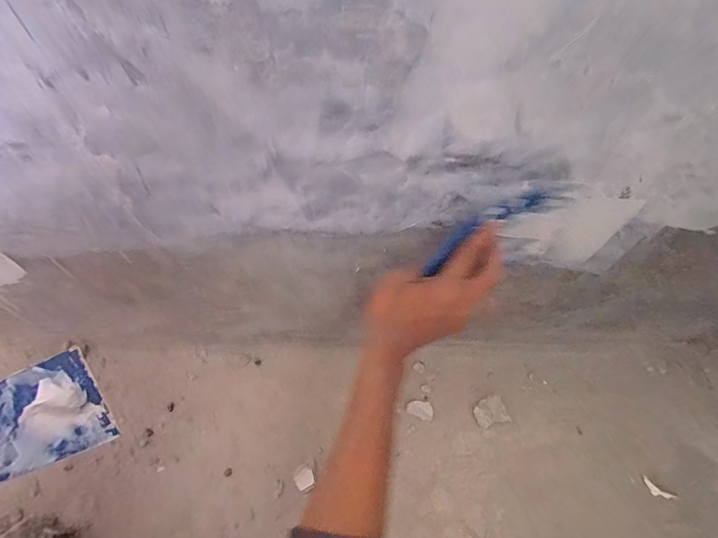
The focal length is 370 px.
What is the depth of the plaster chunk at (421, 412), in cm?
53.2
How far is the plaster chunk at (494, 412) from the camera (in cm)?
51.6
